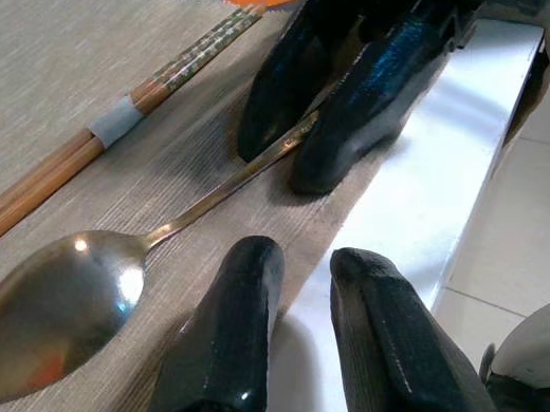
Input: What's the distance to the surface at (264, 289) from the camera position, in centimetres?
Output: 7.9
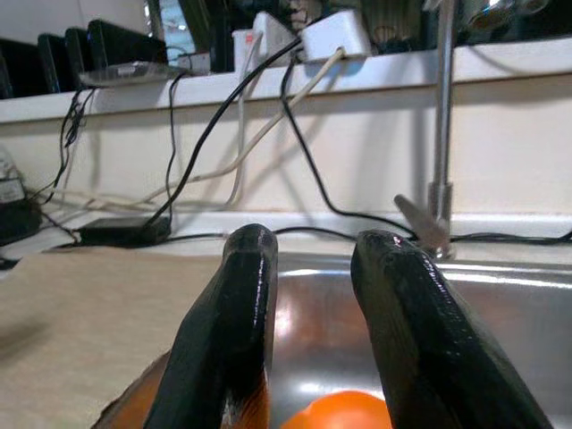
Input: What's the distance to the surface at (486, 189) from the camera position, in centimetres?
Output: 42.5
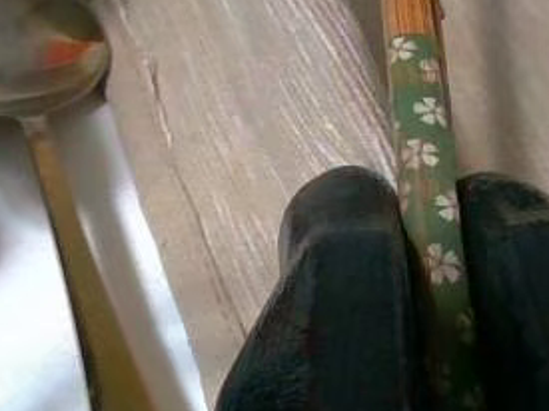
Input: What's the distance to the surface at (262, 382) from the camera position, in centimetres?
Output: 6.4
